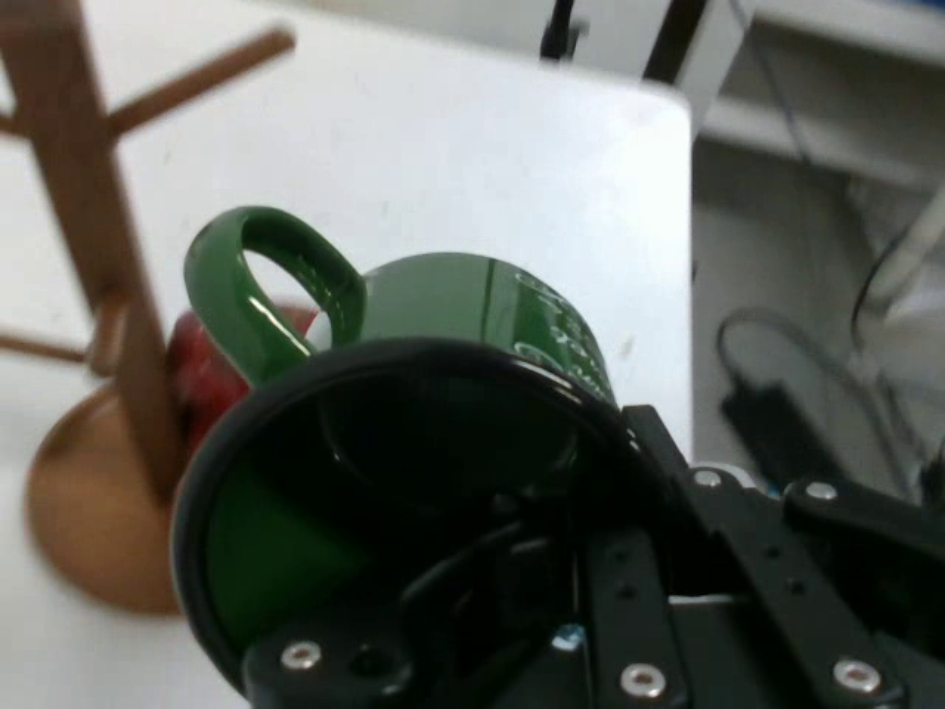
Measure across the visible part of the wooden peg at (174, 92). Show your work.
Real size ≈ 6.2 cm
Edges: (109, 126), (291, 34)
Size in the image = sqrt((291 - 109)^2 + (126 - 34)^2) = 204 px
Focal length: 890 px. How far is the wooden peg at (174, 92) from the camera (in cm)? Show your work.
Depth = focal length * real size / size in the image = 890 * 6.2 / 204 = 27.0 cm
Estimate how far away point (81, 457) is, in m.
0.460
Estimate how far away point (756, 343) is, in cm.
131.8
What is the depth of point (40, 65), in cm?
23.9
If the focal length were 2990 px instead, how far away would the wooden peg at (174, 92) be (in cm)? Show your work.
Depth = focal length * real size / size in the image = 2990 * 6.2 / 204 = 90.9 cm
